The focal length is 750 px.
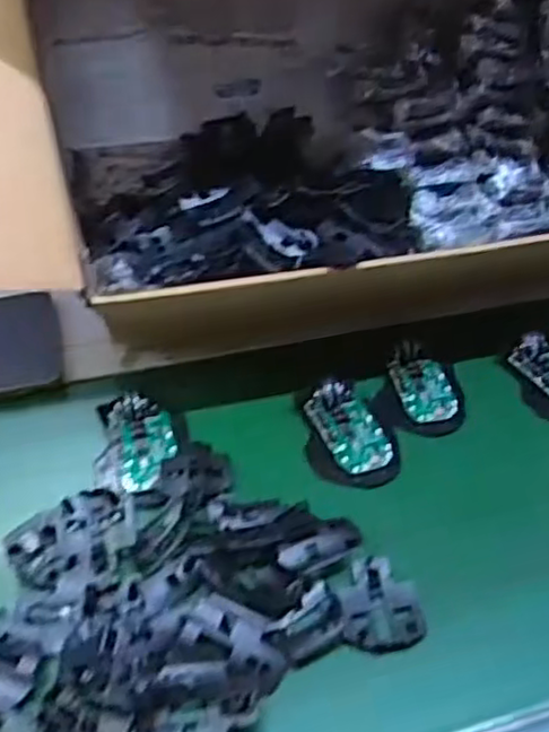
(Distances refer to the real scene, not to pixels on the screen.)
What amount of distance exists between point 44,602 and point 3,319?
1.149 feet

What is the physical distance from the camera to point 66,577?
1.664ft

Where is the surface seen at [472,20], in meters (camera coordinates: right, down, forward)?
(0.186, -0.319, 0.710)

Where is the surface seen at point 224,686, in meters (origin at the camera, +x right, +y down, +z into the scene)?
(-0.029, 0.188, 0.431)

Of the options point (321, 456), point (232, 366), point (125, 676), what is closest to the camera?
point (125, 676)

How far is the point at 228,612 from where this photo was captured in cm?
46.1

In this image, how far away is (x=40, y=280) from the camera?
21.18 inches

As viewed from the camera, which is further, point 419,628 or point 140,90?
point 140,90

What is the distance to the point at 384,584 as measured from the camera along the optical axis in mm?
494

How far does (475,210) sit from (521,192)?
51 mm

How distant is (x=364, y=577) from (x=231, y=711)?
124 millimetres

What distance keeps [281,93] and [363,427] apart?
0.321 meters

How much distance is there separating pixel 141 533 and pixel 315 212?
1.011 ft

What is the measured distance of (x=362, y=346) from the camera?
39.59 inches

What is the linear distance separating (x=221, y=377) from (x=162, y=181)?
411 mm

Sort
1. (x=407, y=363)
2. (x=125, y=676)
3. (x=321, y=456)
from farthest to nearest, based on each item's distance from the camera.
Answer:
(x=407, y=363)
(x=321, y=456)
(x=125, y=676)

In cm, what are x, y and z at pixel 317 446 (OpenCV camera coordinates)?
(3.6, 6.6, 60.2)

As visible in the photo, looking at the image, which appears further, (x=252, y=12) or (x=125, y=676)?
(x=252, y=12)

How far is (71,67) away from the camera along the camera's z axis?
2.237 feet

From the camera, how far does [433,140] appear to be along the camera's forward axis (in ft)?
2.278

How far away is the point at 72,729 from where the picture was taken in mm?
426

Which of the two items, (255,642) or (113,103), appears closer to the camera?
(255,642)

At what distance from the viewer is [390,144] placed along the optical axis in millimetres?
672
